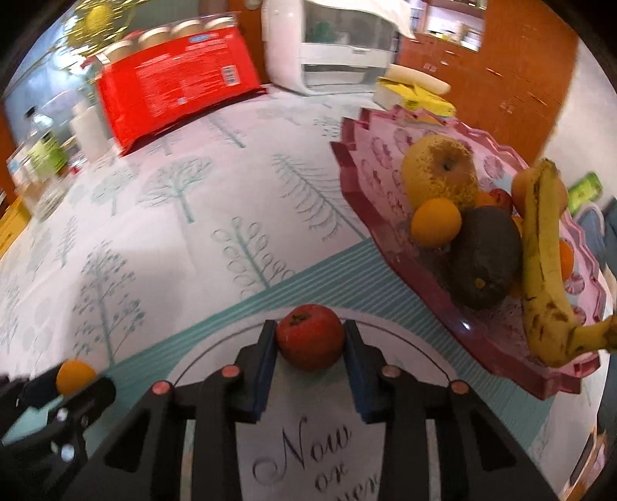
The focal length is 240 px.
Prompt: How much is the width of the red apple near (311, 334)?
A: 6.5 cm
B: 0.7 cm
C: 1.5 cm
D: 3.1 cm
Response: D

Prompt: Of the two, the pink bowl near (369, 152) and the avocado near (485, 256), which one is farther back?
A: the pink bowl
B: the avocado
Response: A

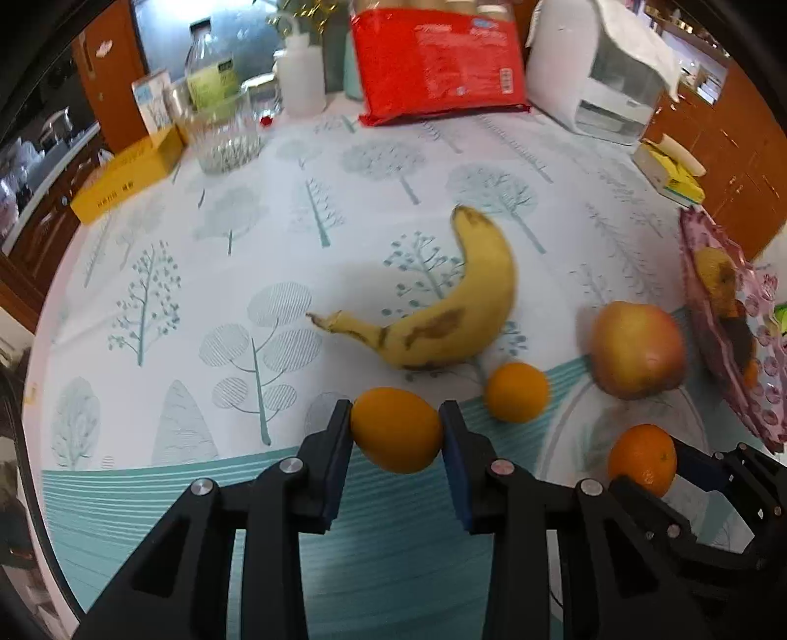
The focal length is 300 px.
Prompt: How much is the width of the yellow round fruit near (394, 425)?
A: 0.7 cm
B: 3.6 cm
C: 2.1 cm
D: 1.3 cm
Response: B

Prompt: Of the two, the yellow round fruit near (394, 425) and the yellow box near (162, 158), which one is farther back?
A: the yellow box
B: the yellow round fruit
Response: A

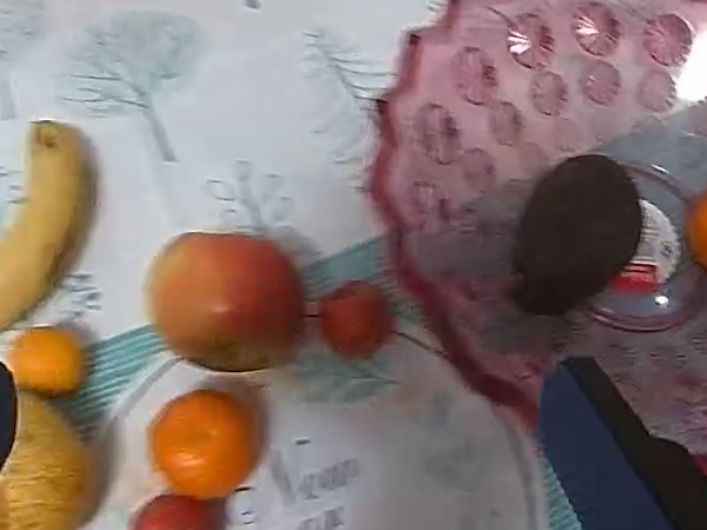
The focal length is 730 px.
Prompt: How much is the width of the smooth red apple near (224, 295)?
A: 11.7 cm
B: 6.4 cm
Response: B

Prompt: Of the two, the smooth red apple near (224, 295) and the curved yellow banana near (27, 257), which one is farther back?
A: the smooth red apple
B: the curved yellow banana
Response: B

